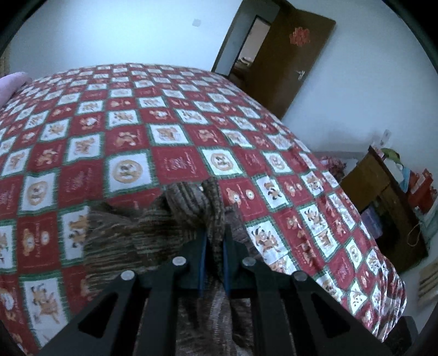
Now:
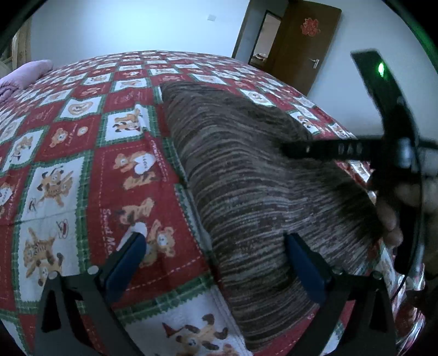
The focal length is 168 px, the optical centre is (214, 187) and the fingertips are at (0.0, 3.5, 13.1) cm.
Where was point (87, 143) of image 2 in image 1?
[53, 260]
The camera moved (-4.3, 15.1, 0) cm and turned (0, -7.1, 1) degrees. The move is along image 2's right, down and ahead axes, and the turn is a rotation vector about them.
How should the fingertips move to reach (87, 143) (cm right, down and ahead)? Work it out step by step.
In image 1: (53, 260)
Lens distortion: too large to triangulate
Depth ≈ 15.3 cm
Right of the camera ≈ -15.1 cm
Down from the camera ≈ -5.2 cm
Offset = (right, down, depth) - fingertips = (-15.1, -5.2, 15.3) - (0.0, 3.5, 13.1) = (-15.1, -8.7, 2.2) cm
Between the fingers? no
